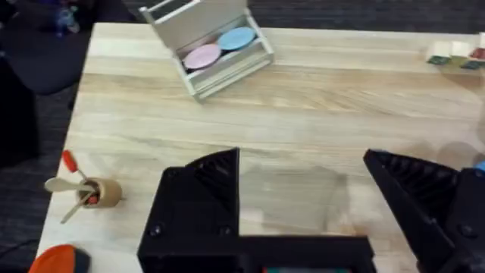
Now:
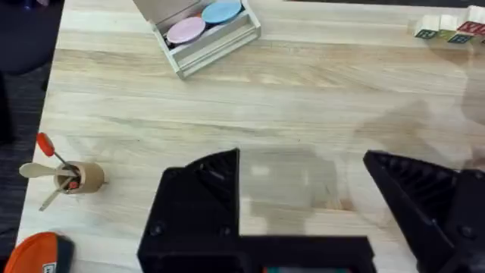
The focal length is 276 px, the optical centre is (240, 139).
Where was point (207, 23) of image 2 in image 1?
[222, 50]
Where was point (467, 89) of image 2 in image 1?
[482, 115]
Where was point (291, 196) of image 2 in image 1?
[302, 218]
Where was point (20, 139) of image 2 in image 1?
[45, 154]
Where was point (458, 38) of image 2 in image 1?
[470, 64]
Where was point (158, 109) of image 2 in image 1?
[175, 130]
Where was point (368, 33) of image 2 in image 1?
[379, 59]
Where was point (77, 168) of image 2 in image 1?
[97, 184]
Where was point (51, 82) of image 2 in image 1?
[77, 103]
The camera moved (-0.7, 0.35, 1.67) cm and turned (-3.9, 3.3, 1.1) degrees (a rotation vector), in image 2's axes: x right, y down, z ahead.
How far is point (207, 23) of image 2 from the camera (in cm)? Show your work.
In image 1: (222, 50)
Lens distortion: small
With the camera's turn undone = (222, 50) rotated by (3.9, -3.3, -1.1) degrees = (203, 29)
Shift in y = 29 - 23 = 6 px, too small to triangulate
Depth ≈ 54.4 cm
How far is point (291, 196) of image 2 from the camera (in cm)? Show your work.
In image 1: (302, 218)
Lens distortion: small
With the camera's turn undone = (302, 218) rotated by (3.9, -3.3, -1.1) degrees = (286, 196)
Shift in x = 286 - 291 = -5 px, too small to triangulate
Depth ≈ 50.9 cm
